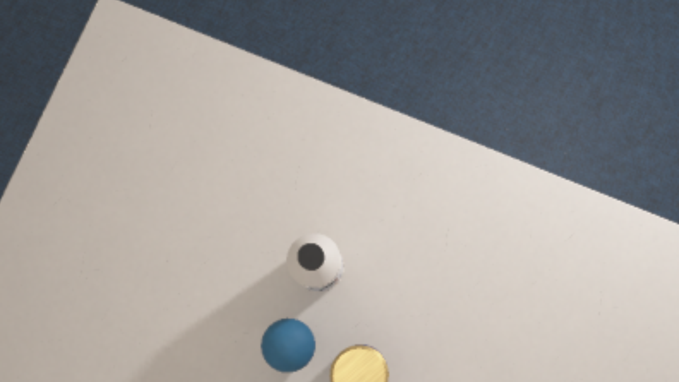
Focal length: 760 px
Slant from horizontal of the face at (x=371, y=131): 0 deg
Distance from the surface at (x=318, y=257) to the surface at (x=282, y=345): 13.0 cm
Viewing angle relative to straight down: 11 deg
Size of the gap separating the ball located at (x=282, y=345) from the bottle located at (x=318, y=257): 4.0 cm
